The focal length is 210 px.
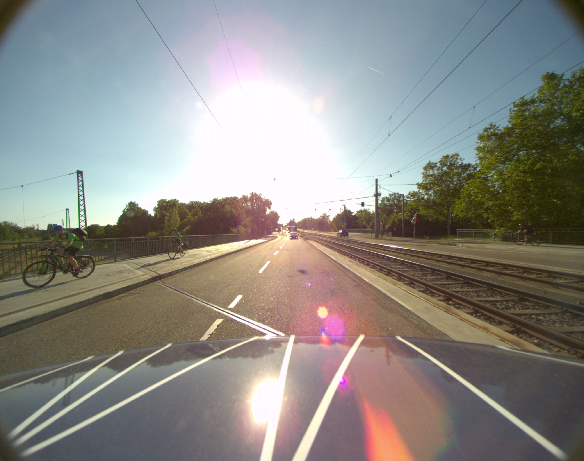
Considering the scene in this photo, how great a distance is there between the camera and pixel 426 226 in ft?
127

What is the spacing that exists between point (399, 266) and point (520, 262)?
7.42m

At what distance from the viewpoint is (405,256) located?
42.9ft

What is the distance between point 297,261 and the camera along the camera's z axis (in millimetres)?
11362

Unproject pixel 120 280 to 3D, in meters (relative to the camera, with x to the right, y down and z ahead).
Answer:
(-5.79, 1.61, 6.89)

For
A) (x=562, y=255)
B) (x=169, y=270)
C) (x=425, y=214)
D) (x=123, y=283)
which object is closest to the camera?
(x=123, y=283)

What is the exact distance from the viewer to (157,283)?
22.8 feet

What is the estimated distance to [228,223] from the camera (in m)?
47.1

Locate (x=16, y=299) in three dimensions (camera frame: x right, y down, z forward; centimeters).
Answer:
(-692, 167, 513)

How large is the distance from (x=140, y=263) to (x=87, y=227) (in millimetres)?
14425

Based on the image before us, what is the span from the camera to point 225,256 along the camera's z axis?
1379 cm

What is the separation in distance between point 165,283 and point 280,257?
7.19 m

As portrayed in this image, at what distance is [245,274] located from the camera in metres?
8.22

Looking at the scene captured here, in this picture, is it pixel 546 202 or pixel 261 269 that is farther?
pixel 546 202

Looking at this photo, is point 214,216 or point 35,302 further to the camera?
point 214,216

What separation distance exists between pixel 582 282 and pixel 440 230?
35041 millimetres

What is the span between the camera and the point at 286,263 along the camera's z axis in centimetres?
1081

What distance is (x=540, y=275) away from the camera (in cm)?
702

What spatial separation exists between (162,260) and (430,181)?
1627 inches

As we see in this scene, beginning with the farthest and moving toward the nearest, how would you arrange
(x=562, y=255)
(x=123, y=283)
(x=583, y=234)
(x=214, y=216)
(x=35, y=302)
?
(x=214, y=216)
(x=583, y=234)
(x=562, y=255)
(x=123, y=283)
(x=35, y=302)

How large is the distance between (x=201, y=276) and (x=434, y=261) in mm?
11302

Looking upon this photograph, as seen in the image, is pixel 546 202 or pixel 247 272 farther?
pixel 546 202

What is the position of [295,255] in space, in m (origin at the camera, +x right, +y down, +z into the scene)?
(0.12, 1.56, 13.85)
